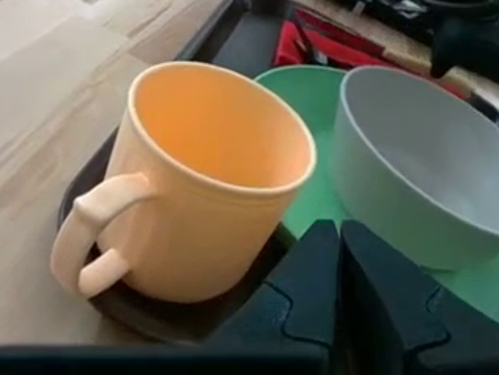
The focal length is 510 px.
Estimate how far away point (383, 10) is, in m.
0.728
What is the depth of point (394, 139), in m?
0.428
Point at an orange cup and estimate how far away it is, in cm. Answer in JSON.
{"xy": [211, 161], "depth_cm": 28.7}
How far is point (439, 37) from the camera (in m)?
0.437
